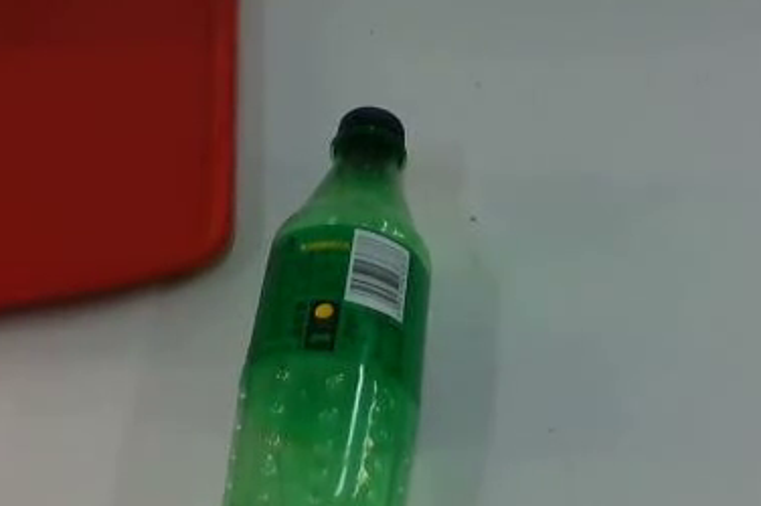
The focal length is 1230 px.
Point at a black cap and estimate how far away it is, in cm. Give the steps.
Location: (367, 126)
Edges: (339, 128), (403, 138)
Size in the image = sqrt((403 - 339)**2 + (138 - 128)**2) = 65 px
True size ~ 2.7 cm
Depth = focal length * true size / size in the image = 1230 * 2.7 / 65 = 51.1 cm
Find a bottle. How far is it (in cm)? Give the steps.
Location: (326, 413)
Edges: (242, 383), (416, 420)
Size in the image = sqrt((416 - 242)**2 + (420 - 383)**2) = 178 px
True size ~ 6.0 cm
Depth = focal length * true size / size in the image = 1230 * 6.0 / 178 = 41.5 cm
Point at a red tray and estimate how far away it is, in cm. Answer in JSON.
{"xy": [17, 146], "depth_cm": 55.2}
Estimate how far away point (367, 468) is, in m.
0.39
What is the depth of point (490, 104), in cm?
57.7
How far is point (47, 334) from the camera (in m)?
0.49
